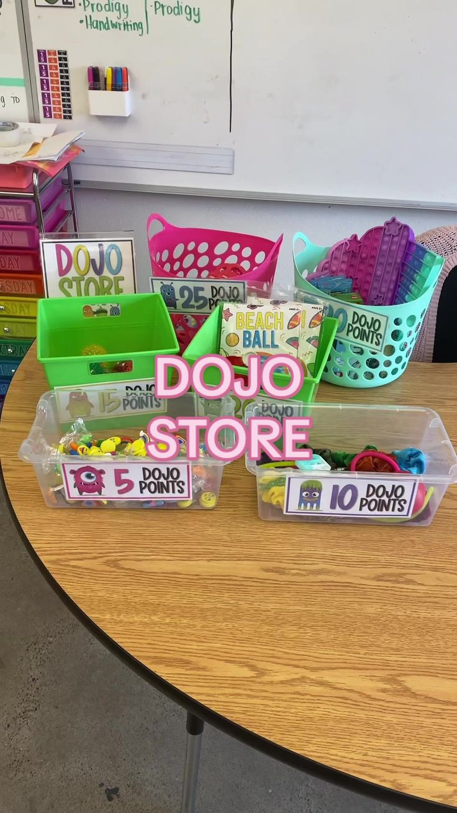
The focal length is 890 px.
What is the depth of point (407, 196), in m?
2.618
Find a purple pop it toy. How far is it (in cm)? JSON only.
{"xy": [372, 261], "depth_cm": 180.4}
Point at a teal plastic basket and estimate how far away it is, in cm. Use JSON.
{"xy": [367, 326], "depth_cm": 166.1}
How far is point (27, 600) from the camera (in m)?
2.306
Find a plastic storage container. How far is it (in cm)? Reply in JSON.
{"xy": [122, 468], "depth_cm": 137.6}
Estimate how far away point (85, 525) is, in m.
1.399
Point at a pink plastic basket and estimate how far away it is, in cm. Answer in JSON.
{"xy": [208, 263], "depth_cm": 199.9}
